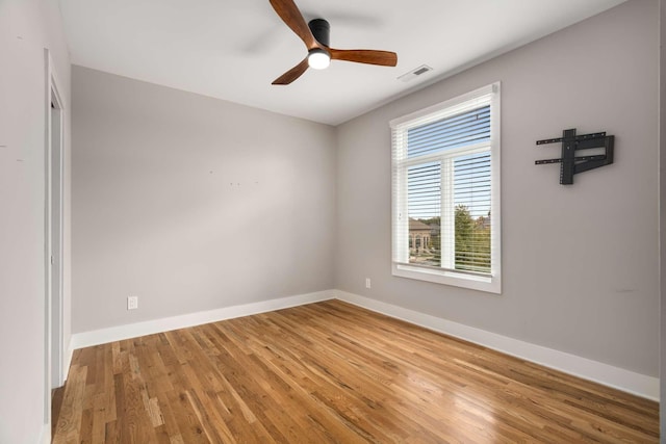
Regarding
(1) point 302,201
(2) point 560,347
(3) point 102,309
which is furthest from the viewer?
(1) point 302,201

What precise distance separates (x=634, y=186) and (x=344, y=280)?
3.42 meters

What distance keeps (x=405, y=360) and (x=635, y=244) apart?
1879 millimetres

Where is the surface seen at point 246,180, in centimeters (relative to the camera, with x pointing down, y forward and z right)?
(-54, 410, -113)

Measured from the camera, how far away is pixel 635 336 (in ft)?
7.12

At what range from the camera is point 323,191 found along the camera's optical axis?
488 centimetres

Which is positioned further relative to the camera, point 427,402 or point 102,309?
point 102,309

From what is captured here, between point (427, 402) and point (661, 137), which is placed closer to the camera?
point (661, 137)

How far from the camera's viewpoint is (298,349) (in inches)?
116

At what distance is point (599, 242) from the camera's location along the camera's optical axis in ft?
7.64

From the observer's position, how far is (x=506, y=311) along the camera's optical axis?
9.37 feet

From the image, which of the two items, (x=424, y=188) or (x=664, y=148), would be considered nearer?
(x=664, y=148)

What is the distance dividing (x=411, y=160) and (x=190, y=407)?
3.21 meters

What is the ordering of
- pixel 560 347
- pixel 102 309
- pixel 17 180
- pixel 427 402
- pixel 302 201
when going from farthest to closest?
pixel 302 201, pixel 102 309, pixel 560 347, pixel 427 402, pixel 17 180

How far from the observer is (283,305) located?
439cm

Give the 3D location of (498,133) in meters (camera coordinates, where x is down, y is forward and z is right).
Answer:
(-0.82, 2.90, 1.53)

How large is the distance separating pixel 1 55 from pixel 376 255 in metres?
3.77

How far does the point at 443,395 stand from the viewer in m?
2.17

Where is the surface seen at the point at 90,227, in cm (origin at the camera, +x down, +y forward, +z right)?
(5, 311, -240)

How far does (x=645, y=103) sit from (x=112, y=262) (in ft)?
15.3

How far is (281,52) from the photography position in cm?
284

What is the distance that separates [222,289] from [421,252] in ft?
8.10

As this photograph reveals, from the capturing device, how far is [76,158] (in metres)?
3.06
